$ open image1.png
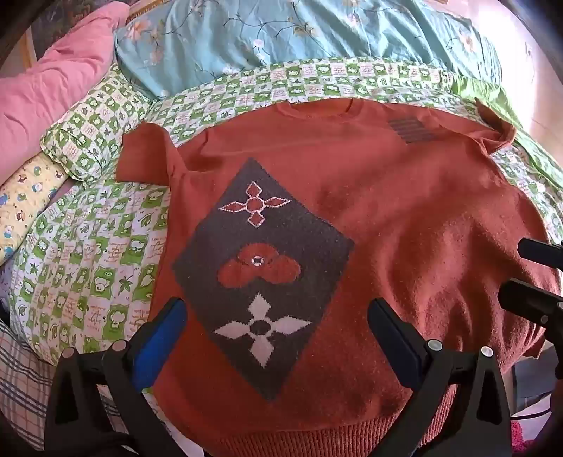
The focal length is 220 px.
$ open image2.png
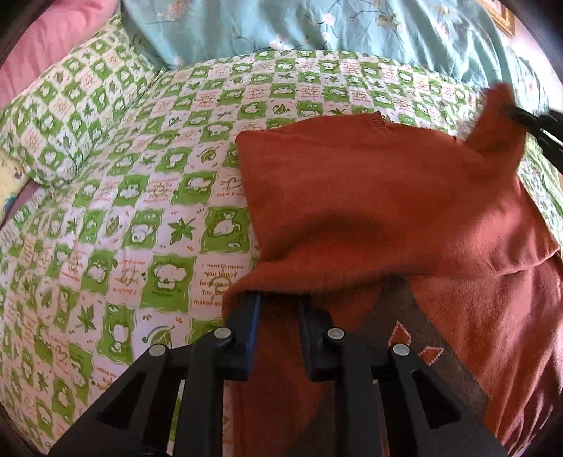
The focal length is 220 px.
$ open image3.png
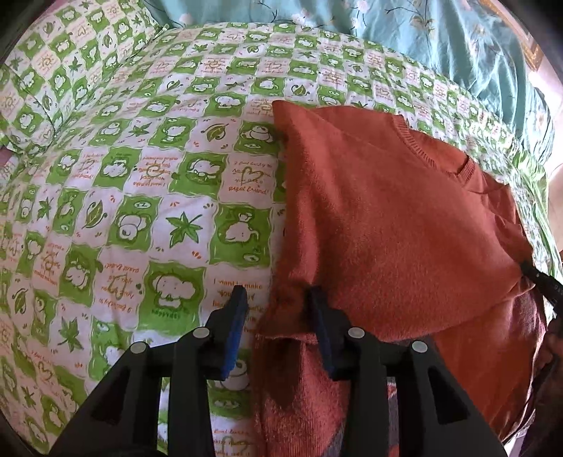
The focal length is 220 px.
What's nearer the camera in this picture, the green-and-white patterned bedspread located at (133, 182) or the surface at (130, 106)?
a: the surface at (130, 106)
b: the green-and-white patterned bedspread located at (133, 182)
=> b: the green-and-white patterned bedspread located at (133, 182)
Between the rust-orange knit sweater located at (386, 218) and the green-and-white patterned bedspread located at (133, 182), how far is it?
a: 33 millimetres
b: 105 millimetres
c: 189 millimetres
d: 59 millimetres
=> c: 189 millimetres
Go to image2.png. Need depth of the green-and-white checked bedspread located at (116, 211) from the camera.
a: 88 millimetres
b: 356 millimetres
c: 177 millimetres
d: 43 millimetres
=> c: 177 millimetres
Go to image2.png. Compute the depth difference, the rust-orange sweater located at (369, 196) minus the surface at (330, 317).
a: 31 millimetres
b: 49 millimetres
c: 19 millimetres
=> b: 49 millimetres
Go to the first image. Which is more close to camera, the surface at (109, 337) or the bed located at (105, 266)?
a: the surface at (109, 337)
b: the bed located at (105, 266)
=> a: the surface at (109, 337)
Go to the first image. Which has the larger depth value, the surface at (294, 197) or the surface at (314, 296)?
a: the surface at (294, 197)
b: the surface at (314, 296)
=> a: the surface at (294, 197)
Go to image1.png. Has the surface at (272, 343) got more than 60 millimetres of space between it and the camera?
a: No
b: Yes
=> b: Yes
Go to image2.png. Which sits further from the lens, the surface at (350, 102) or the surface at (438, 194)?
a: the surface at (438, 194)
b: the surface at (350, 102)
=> b: the surface at (350, 102)
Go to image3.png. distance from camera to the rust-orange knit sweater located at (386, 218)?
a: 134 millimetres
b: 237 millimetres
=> a: 134 millimetres
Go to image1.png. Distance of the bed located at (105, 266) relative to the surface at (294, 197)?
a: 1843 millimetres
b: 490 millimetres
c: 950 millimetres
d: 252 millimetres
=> d: 252 millimetres
